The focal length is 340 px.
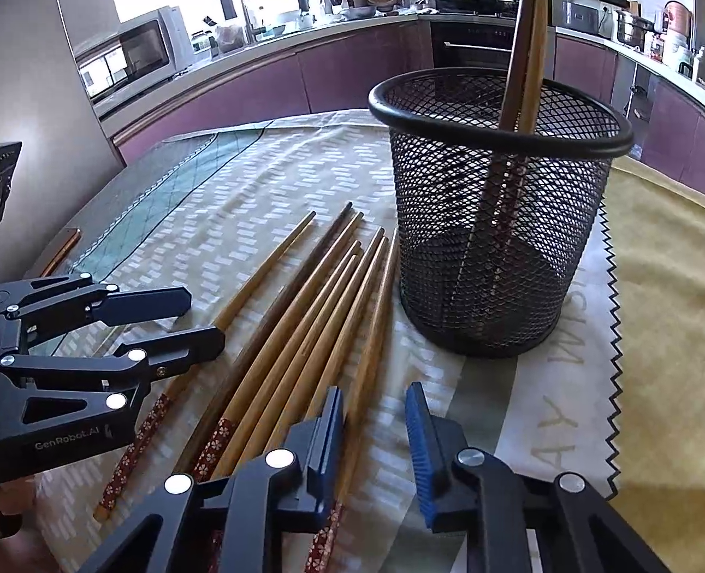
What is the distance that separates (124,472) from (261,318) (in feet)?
0.36

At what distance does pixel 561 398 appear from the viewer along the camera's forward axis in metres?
0.11

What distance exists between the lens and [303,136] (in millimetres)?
324

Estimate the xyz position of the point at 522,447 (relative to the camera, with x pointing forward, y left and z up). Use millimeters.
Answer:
(101, -62, -58)

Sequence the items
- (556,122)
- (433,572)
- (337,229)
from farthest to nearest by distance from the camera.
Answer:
(337,229) → (556,122) → (433,572)

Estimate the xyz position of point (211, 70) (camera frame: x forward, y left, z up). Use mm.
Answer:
(711, 385, 589)

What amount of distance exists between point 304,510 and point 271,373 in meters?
0.08

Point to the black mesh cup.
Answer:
(501, 209)

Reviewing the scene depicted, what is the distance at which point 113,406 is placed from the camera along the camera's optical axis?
0.273 ft

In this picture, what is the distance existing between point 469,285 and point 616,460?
0.303ft

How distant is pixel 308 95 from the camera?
1109 mm

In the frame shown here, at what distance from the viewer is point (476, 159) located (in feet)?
0.24

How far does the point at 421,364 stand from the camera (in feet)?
0.45

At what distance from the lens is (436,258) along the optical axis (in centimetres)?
11.1

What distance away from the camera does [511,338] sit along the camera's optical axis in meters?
0.12

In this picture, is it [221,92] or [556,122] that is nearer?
[556,122]

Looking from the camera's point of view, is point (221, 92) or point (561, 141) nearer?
point (561, 141)

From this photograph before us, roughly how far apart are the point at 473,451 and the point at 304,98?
4.166ft
